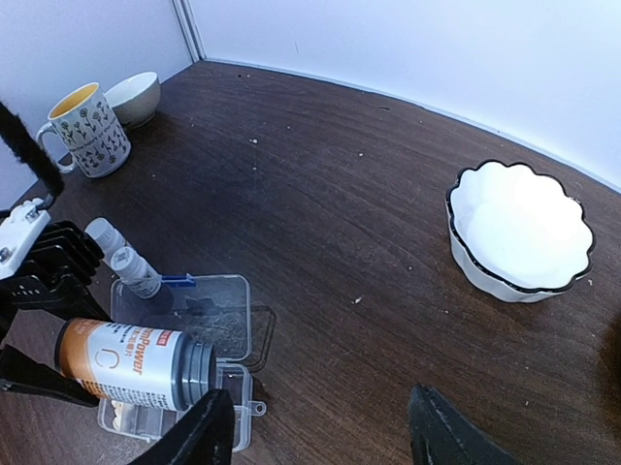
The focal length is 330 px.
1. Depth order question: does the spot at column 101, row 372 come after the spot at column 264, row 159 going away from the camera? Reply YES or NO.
NO
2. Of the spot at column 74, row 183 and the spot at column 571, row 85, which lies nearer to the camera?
the spot at column 571, row 85
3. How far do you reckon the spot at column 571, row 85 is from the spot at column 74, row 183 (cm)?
71.1 cm
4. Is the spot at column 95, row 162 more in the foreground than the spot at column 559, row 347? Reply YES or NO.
NO
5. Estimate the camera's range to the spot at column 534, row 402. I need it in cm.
18.5 cm
